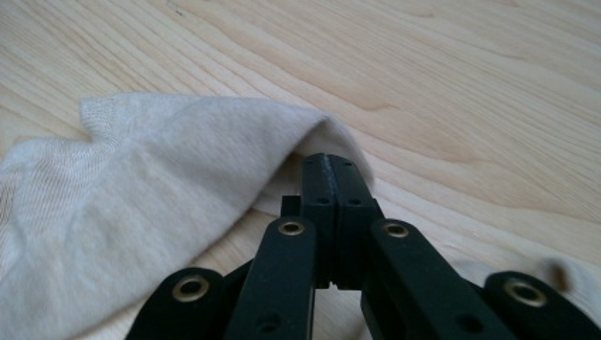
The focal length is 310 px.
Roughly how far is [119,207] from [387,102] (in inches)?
5.28

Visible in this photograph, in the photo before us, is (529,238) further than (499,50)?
No

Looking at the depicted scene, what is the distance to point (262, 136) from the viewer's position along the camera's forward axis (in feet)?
0.335

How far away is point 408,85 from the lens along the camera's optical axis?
0.174 metres

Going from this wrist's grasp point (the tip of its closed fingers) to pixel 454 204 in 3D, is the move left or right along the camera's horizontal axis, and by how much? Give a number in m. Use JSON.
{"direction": "right", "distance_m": 0.061}

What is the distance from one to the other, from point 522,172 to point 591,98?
8.8cm

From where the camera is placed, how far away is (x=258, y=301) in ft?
0.169

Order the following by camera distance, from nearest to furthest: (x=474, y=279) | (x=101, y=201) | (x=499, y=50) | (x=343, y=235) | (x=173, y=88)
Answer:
(x=343, y=235) → (x=101, y=201) → (x=474, y=279) → (x=173, y=88) → (x=499, y=50)

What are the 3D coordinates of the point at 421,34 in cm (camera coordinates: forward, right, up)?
(19.9, 8.0, 8.9)

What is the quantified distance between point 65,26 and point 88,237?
0.461ft

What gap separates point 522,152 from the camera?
15.9 cm

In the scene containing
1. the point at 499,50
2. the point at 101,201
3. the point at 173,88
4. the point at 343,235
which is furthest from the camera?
the point at 499,50

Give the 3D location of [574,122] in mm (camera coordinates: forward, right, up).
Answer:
(174, 157, 28)

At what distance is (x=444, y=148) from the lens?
0.154 meters

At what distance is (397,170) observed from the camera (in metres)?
0.145

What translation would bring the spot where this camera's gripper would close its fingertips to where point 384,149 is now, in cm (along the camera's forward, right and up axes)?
(3.7, 3.3, 1.9)

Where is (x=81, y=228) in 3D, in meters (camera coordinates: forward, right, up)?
(0.095, -0.068, -0.018)

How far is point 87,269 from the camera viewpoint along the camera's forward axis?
4.13 inches

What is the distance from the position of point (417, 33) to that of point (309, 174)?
0.526 ft

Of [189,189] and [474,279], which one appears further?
[474,279]

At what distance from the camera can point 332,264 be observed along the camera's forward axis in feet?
0.258

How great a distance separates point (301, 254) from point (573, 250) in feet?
0.463

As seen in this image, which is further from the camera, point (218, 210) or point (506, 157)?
point (506, 157)

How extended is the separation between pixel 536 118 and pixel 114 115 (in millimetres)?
212

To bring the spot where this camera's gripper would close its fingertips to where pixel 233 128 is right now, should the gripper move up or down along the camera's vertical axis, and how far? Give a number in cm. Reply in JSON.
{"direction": "up", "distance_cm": 2.3}

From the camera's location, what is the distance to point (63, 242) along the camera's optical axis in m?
0.105

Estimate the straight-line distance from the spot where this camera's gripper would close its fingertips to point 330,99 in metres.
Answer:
0.068
